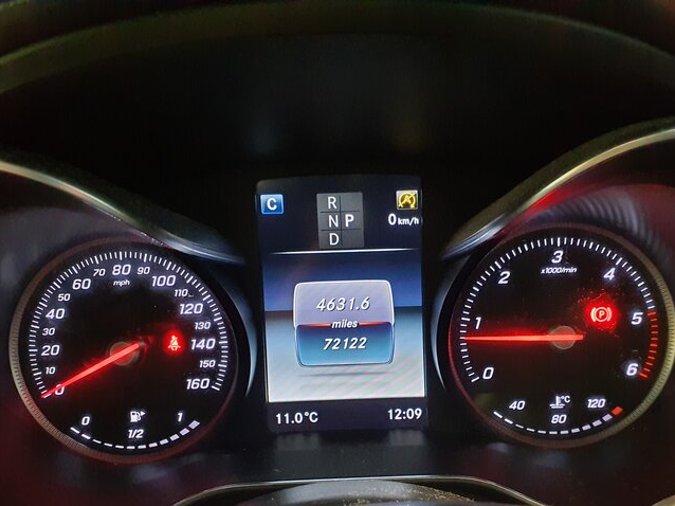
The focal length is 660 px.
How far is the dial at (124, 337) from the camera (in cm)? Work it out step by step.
Edges: (8, 353), (239, 353)
Physical span: about 10.8 cm
Apparent span = 239 - 8 = 231 px
Distance = focal length * physical span / apparent span = 660 * 10.8 / 231 = 30.9 cm
